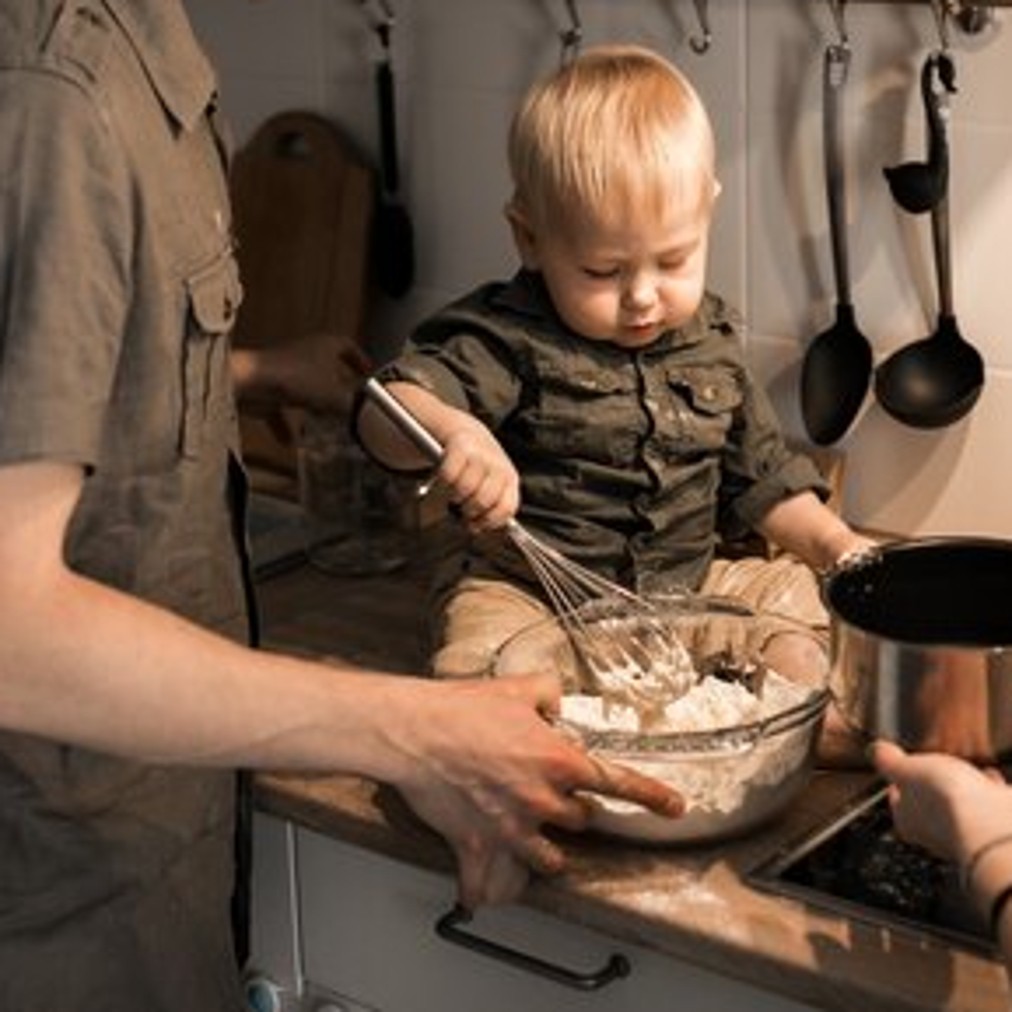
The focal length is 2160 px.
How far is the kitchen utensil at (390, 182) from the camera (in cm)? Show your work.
Edge pixels: (386, 1), (388, 299)
Physical span ~ 30.0 cm
Span in pixels = sqrt((388 - 386)**2 + (299 - 1)**2) = 298 px
Depth = focal length * physical span / span in pixels = 2160 * 30.0 / 298 = 217.4 cm
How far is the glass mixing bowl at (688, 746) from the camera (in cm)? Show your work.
Edge pixels: (505, 638), (809, 776)
Physical span ~ 22.4 cm
Span in pixels = sqrt((809 - 505)**2 + (776 - 638)**2) = 334 px
Depth = focal length * physical span / span in pixels = 2160 * 22.4 / 334 = 144.9 cm
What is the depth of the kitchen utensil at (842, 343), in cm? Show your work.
Edge pixels: (842, 10), (810, 444)
Physical span ~ 38.2 cm
Span in pixels = sqrt((842 - 810)**2 + (444 - 10)**2) = 435 px
Depth = focal length * physical span / span in pixels = 2160 * 38.2 / 435 = 189.7 cm
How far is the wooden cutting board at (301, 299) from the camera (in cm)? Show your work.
Edge pixels: (292, 110), (292, 483)
Physical span ~ 38.1 cm
Span in pixels = 483 - 110 = 373 px
Depth = focal length * physical span / span in pixels = 2160 * 38.1 / 373 = 220.6 cm
